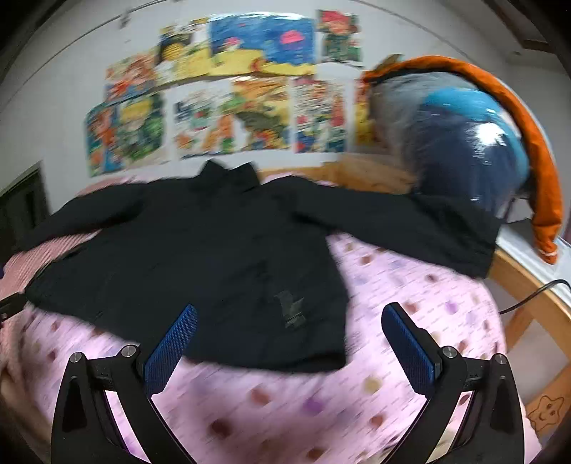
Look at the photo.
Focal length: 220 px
Estimate the camera's range to point (241, 142). Give it in meters. Digits only. Answer: 0.915
I'd like the distance from the camera to point (338, 112). Give it in meters. Digits only. Answer: 0.925
Figure out the depth difference between point (127, 322) and the closer point (335, 404)
Give it in meters. Digits only. Answer: 0.027
How much further away from here is point (420, 218) than point (151, 281)? Give it in meters. Digits only. Answer: 0.103
how far point (127, 322) from point (420, 218)
Give it in meters. Digits only. Answer: 0.432
In this picture, how far from the camera is point (283, 212)? Give it in meters. Digits only. Answer: 0.492
distance point (338, 112) and point (283, 212)
Give it in meters. Digits only. Answer: 0.758
